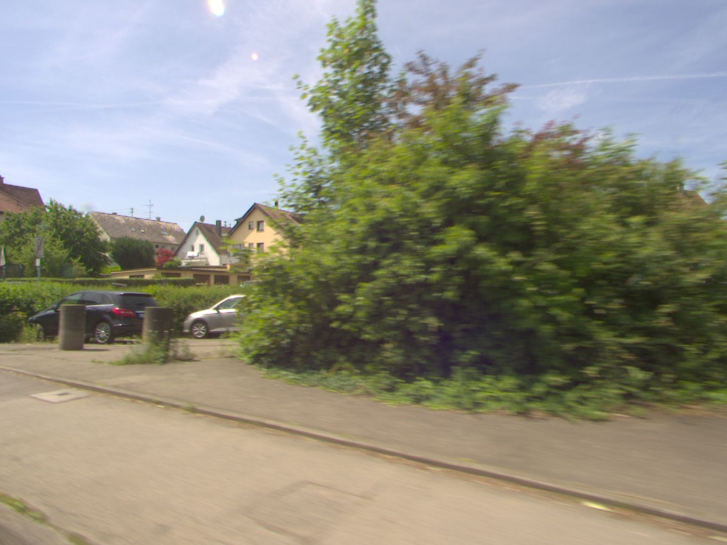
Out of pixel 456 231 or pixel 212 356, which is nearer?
pixel 456 231

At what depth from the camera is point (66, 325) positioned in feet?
34.5

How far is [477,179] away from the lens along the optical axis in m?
5.28

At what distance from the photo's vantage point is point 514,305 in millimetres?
5152

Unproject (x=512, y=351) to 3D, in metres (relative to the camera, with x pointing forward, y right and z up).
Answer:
(5.45, 1.75, -0.89)

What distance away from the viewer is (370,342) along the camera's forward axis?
257 inches

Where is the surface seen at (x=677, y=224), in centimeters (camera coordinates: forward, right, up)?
(582, 398, 59)

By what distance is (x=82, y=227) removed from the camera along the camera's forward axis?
1527 inches

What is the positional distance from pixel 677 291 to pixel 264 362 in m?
6.42

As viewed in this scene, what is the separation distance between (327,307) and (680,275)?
4626 mm

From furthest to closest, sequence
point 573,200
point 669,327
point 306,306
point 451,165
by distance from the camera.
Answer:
1. point 306,306
2. point 451,165
3. point 573,200
4. point 669,327

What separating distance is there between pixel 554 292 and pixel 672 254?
4.48ft

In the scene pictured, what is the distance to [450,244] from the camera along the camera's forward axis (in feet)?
16.0

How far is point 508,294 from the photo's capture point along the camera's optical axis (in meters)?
5.47

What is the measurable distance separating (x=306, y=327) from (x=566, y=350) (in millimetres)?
4105

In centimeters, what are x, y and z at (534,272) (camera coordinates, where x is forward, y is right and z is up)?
(547, 202, 0)

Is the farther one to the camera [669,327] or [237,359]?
[237,359]

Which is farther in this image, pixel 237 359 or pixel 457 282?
pixel 237 359

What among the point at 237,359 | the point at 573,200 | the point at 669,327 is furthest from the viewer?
the point at 237,359

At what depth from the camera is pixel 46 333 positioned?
14.6m

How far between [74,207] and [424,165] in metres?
42.8

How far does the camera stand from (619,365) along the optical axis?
15.8ft

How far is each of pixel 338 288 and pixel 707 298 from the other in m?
4.92
